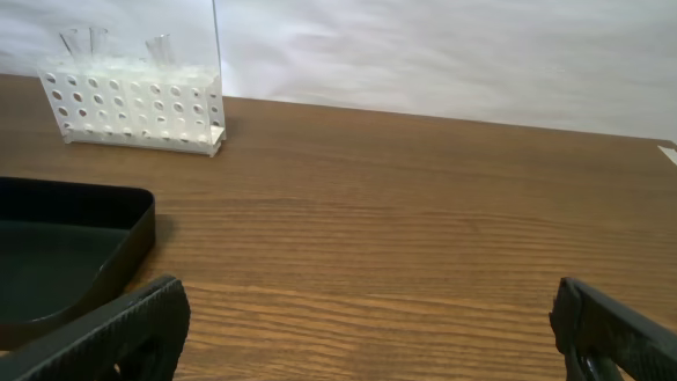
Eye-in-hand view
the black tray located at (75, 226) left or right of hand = Left
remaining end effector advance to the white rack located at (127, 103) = 33.8 cm
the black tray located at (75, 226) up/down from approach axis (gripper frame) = 11.9 cm down
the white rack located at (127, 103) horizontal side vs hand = Left
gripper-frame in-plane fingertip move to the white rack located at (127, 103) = 27.8 cm left, 4.7 cm down
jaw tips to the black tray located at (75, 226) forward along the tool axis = 20.0 cm
